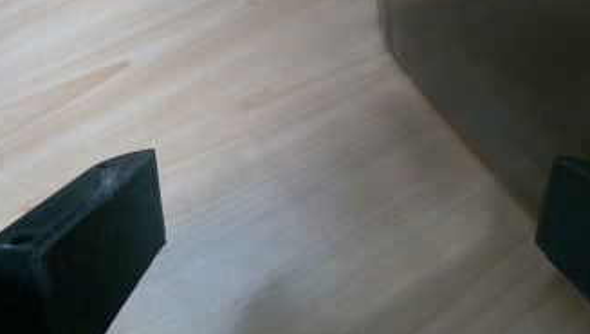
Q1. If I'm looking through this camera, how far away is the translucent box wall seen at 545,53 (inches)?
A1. Close to 3.1 inches.

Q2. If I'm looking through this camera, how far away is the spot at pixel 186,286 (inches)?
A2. Close to 5.2 inches.

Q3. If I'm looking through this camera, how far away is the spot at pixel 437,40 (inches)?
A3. Close to 4.6 inches.

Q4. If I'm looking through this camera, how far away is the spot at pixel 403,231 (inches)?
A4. Close to 5.1 inches.

